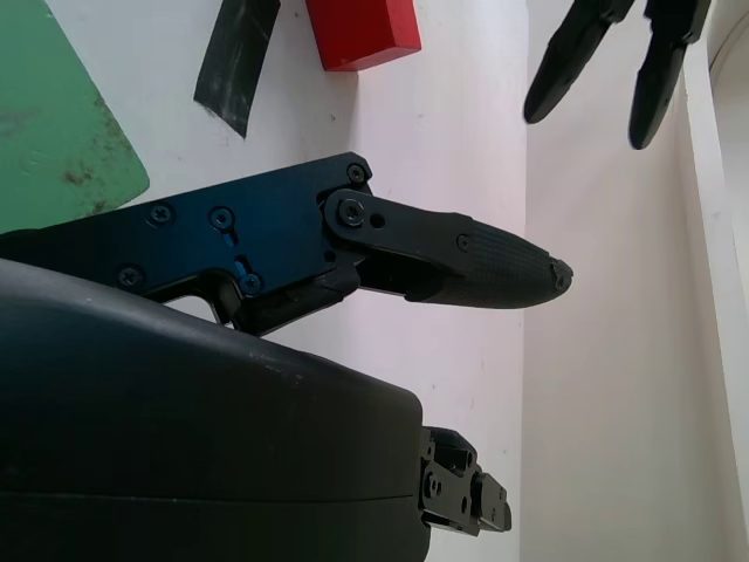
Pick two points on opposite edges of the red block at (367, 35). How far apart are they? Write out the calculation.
True span ≈ 5.8 cm
Edges: (315, 35), (419, 35)
Span in the image = 419 - 315 = 104 px
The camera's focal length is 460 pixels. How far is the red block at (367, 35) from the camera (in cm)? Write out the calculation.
Distance = focal length × true span / span in the image = 460 × 5.8 / 104 = 25.7 cm
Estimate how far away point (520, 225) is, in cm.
66.4
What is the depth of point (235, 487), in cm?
6.1
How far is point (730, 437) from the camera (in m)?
0.584
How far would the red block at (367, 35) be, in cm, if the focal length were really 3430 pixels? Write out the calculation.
Distance = focal length × true span / span in the image = 3430 × 5.8 / 104 = 191.3 cm
